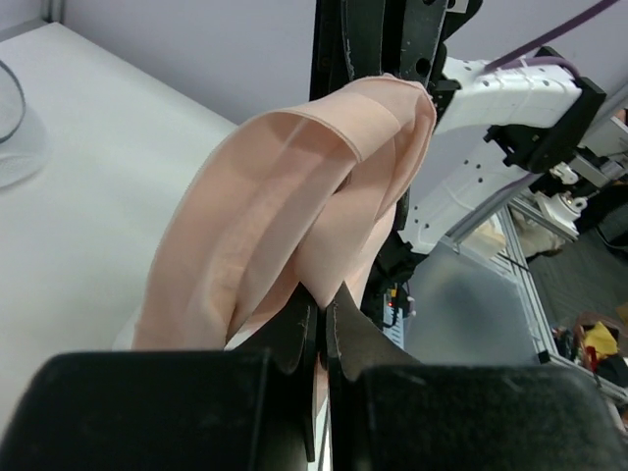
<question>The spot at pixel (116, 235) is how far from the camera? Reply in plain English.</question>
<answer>Along the camera's viewing axis, the spot at pixel (116, 235) is 527 mm out.</answer>
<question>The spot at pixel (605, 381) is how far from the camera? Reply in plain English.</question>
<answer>Along the camera's viewing axis, the spot at pixel (605, 381) is 1056 mm out.</answer>
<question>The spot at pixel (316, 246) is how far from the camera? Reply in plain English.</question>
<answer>Along the camera's viewing axis, the spot at pixel (316, 246) is 119 mm out.</answer>
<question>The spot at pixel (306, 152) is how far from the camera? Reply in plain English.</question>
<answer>Along the camera's viewing axis, the spot at pixel (306, 152) is 115 mm out.</answer>
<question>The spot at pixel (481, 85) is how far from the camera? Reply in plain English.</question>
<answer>Along the camera's viewing axis, the spot at pixel (481, 85) is 354 mm out.</answer>
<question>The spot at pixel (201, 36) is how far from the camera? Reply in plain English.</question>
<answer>Along the camera's viewing axis, the spot at pixel (201, 36) is 763 mm out.</answer>
